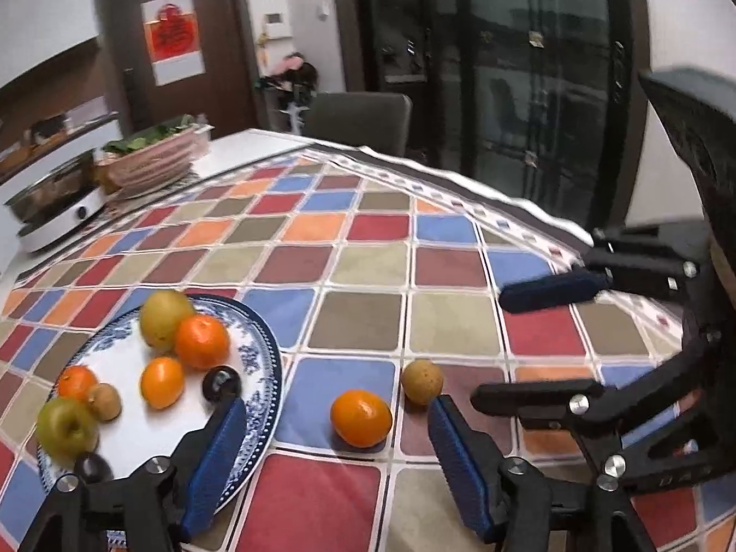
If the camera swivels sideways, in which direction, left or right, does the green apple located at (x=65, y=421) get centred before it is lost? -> left
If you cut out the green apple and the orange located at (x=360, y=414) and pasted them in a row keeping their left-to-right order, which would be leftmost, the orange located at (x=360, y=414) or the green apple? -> the green apple
